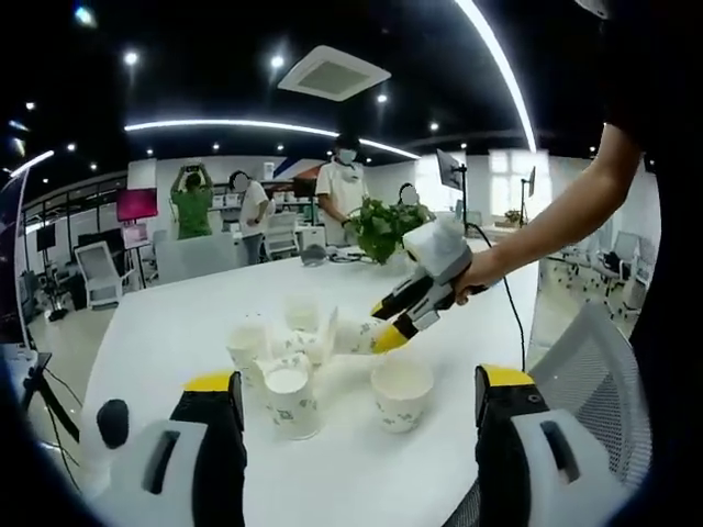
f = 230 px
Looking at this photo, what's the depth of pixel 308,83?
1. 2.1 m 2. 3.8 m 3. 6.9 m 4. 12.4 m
1
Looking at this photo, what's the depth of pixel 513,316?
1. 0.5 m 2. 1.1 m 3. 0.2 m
1
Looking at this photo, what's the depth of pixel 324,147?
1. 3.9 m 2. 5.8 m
2
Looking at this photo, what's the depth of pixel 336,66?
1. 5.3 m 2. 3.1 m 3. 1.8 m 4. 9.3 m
3
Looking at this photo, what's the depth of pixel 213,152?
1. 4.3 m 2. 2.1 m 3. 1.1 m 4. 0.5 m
1
